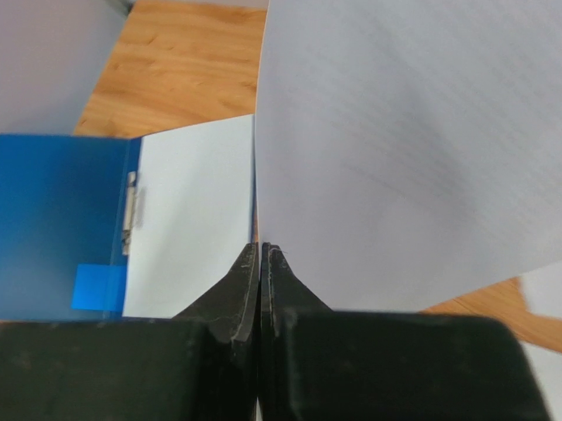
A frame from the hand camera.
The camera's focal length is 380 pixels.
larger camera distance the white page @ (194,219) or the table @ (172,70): The table.
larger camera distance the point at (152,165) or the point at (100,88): The point at (100,88).
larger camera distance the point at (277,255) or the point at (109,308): The point at (109,308).
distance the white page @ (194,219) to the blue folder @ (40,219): 27.8 cm.
